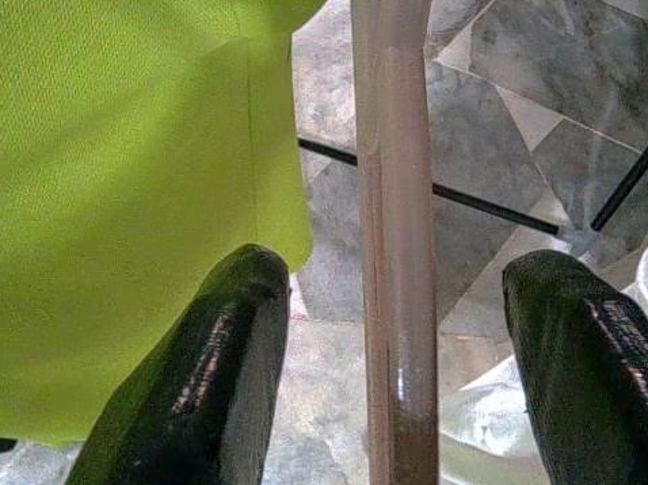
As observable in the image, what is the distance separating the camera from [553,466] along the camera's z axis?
0.274 ft

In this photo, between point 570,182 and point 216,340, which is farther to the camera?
point 570,182

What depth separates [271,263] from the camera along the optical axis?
0.094 metres

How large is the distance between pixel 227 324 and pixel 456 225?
0.794 meters

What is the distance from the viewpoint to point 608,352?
65mm

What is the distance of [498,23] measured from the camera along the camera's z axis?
3.154 ft

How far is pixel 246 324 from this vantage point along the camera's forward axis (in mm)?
74

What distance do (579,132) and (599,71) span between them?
5.38 inches

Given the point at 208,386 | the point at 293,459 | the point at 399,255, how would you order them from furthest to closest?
the point at 293,459 > the point at 399,255 > the point at 208,386

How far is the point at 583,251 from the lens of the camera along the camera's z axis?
2.681 feet

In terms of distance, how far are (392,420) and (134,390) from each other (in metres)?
0.036

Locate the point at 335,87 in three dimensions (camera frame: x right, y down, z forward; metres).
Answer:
(0.020, -0.263, 0.923)

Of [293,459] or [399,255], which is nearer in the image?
[399,255]

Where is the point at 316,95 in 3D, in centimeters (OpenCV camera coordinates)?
(-1.2, -24.7, 91.7)

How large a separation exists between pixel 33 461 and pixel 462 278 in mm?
635

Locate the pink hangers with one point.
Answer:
[399,119]

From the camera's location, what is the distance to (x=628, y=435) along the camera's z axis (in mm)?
61

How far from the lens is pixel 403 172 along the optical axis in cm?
9.1
